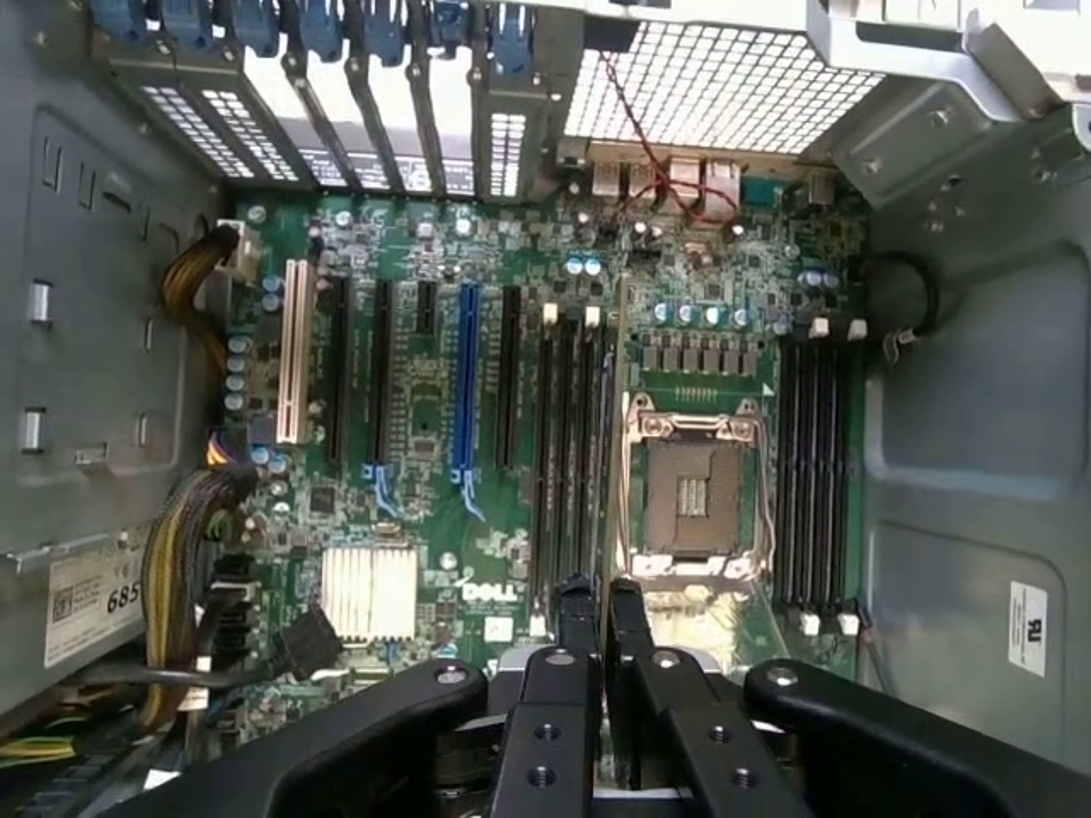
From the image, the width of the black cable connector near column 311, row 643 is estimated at 0.024 m.
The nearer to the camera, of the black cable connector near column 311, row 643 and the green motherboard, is the black cable connector.
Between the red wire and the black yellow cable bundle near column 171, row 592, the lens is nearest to the black yellow cable bundle.
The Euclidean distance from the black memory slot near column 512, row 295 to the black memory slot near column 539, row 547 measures 0.124 m.
